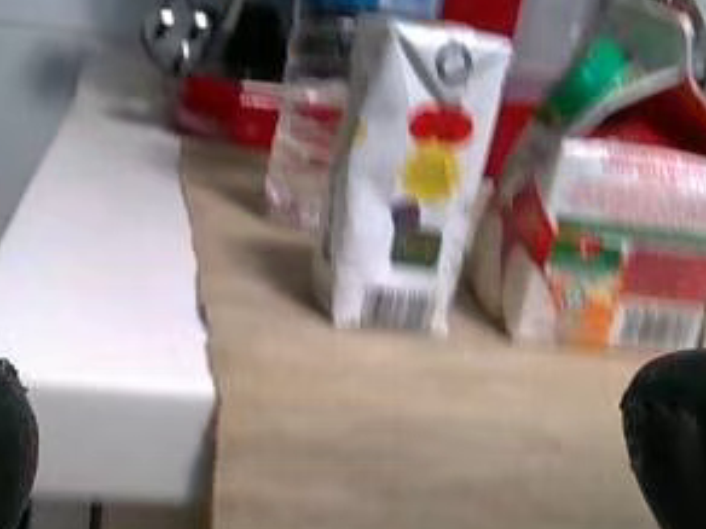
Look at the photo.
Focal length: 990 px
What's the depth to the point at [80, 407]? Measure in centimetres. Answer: 25.1 centimetres
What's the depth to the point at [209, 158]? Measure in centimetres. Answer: 54.2 centimetres
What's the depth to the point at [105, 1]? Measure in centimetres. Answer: 73.7 centimetres
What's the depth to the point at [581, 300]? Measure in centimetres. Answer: 32.2 centimetres
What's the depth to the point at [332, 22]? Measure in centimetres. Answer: 39.3 centimetres
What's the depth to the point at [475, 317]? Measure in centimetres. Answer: 34.1 centimetres
